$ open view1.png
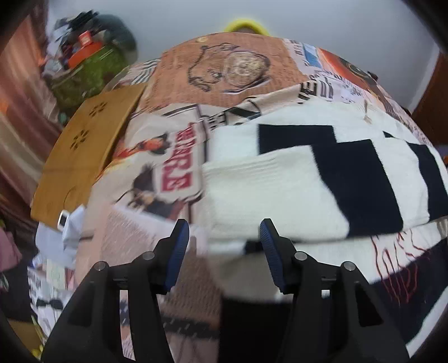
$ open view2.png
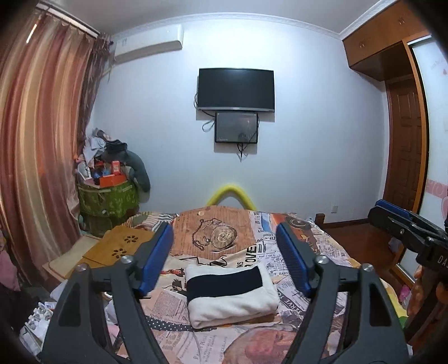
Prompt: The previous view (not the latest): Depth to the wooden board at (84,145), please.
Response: 34.6 cm.

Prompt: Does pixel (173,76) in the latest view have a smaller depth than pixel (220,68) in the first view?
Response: No.

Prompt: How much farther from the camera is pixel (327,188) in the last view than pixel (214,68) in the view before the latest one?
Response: 130.9 cm.

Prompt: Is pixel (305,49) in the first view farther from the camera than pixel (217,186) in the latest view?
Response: No.

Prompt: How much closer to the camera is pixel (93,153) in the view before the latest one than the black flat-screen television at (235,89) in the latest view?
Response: 111.9 cm.

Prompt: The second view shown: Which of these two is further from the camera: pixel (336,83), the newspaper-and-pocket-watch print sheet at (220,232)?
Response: Pixel (336,83).

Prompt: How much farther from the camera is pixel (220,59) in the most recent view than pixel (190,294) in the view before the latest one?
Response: 130.5 cm.

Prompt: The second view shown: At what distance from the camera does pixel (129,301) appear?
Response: 4.7 cm.

